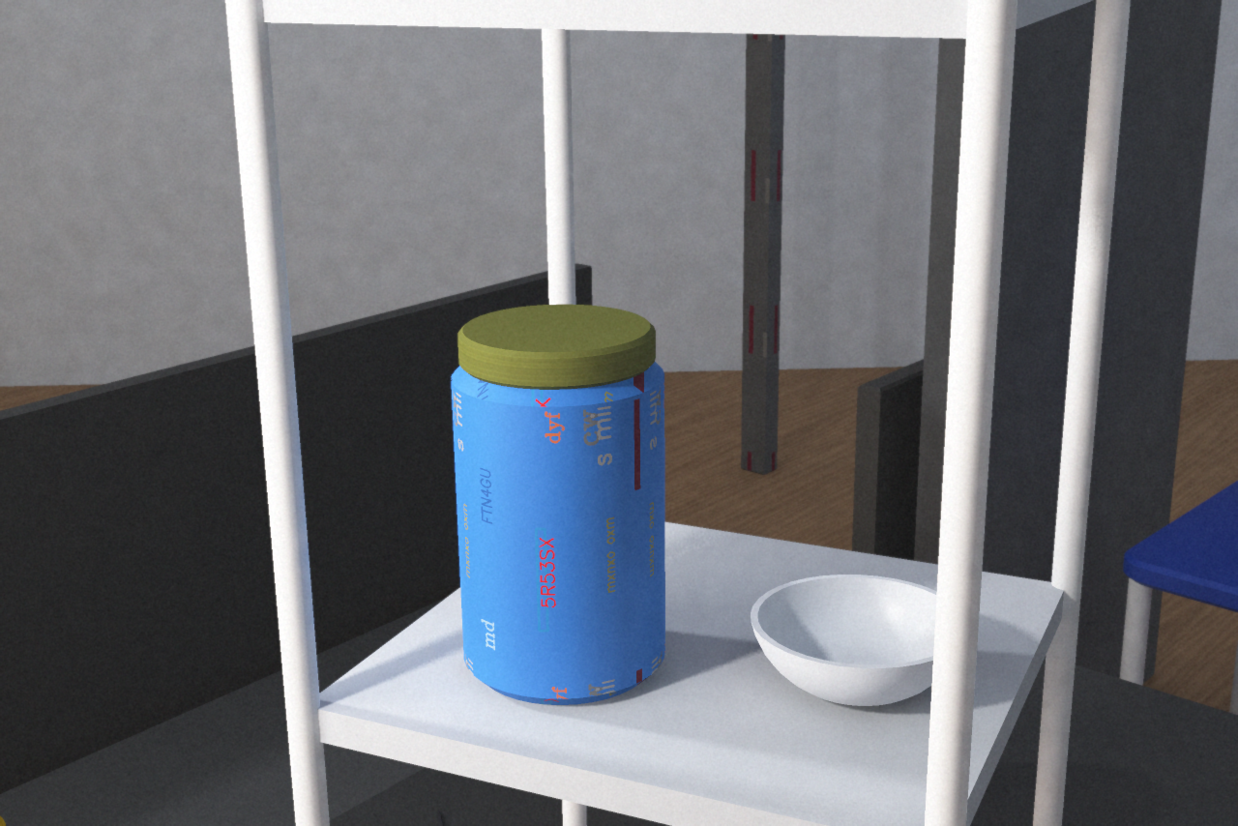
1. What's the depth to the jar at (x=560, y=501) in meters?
0.618 metres
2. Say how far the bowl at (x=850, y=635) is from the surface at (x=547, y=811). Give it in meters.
0.502 metres
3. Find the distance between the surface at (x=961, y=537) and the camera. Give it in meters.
0.505 metres
